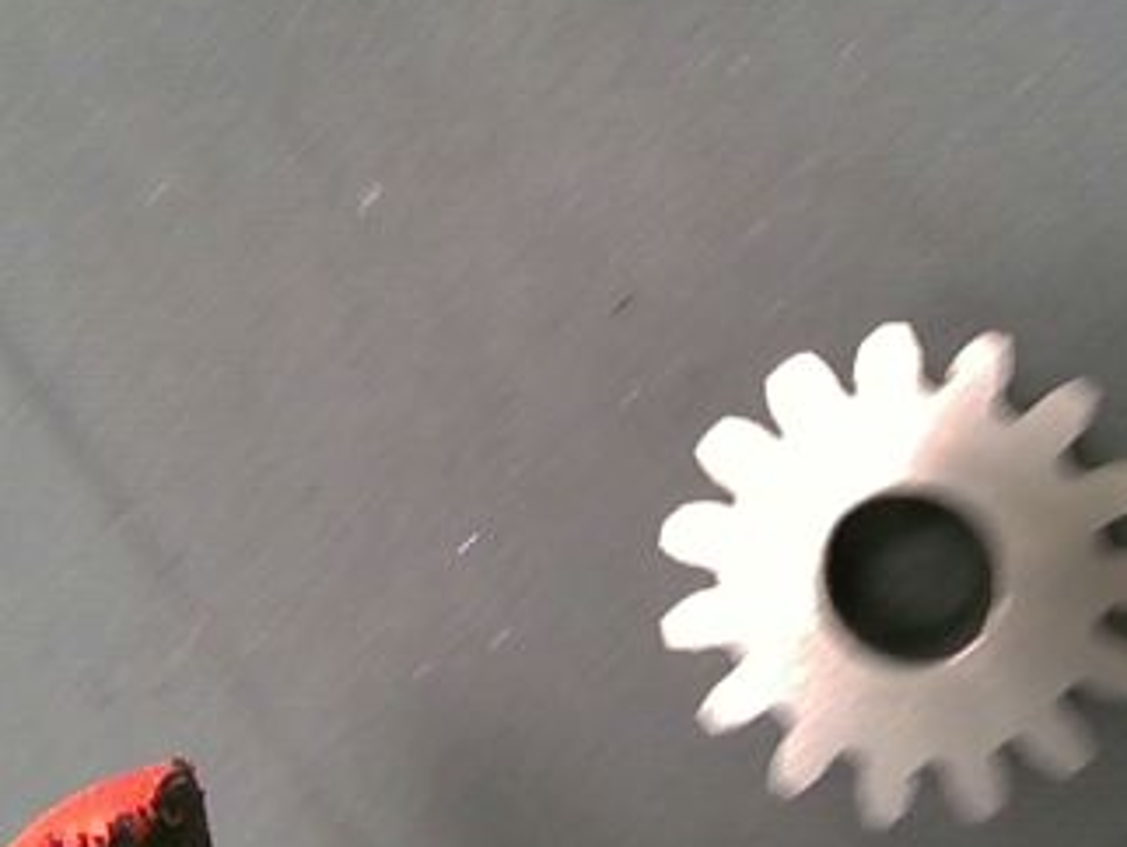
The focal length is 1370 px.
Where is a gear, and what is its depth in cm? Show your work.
Location: (901, 467)
Opposite edges: (784, 728), (1081, 384)
Span in pixels = √((1081 - 784)² + (728 - 384)²) = 454 px
Real span ≈ 3.7 cm
Depth = focal length · real span / span in pixels = 1370 · 3.7 / 454 = 11.2 cm
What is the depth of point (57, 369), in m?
0.15
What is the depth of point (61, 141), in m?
0.15
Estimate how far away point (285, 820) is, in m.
0.14
